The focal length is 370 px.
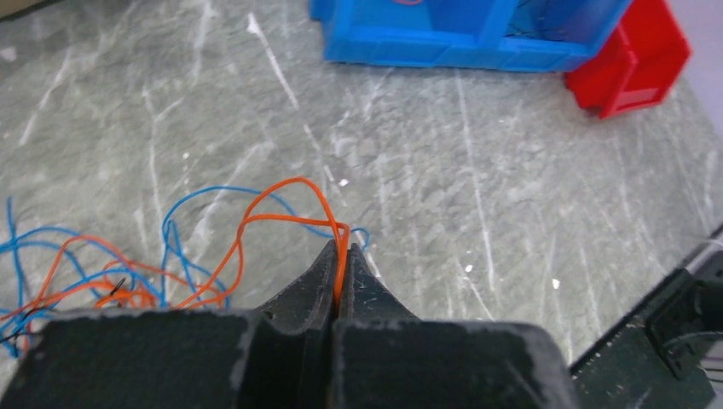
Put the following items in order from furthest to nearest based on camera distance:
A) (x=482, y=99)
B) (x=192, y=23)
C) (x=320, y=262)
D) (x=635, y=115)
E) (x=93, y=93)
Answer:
(x=635, y=115) → (x=482, y=99) → (x=192, y=23) → (x=93, y=93) → (x=320, y=262)

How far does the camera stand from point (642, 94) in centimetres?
44.1

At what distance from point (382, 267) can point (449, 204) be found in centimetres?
9.5

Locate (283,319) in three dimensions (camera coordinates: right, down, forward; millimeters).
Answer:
(-15, 23, 73)

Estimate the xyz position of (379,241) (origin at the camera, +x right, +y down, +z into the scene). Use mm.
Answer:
(17, 30, 322)

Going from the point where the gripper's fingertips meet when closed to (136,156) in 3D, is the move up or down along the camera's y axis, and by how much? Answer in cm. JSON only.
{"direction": "up", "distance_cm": 5.5}

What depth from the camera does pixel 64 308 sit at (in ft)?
0.773

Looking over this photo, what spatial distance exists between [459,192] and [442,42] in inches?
5.51

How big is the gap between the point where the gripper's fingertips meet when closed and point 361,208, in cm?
17.5

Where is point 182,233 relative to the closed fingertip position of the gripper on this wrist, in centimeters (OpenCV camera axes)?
(-12.5, 0.2, 12.0)

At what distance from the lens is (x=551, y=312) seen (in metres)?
0.367

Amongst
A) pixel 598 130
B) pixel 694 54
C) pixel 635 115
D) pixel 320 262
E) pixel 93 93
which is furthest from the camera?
pixel 694 54

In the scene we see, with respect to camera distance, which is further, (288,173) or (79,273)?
(288,173)

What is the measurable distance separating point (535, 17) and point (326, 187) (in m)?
0.352

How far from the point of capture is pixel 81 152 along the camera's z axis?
259 mm

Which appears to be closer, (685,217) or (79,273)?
(79,273)

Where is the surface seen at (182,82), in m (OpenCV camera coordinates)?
(-0.144, -0.101, 0.296)

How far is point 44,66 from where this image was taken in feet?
0.866

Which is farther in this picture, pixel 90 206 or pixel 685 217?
pixel 685 217

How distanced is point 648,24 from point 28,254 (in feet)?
2.179

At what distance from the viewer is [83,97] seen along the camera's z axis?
0.268 m

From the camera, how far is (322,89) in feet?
1.110

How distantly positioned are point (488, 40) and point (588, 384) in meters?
0.349

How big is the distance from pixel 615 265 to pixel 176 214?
0.452 meters

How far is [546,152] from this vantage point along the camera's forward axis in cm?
41.8

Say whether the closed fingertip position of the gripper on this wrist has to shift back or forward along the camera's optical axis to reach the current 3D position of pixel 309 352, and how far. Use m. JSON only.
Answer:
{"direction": "back", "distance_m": 0.098}

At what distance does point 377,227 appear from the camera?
0.324 m
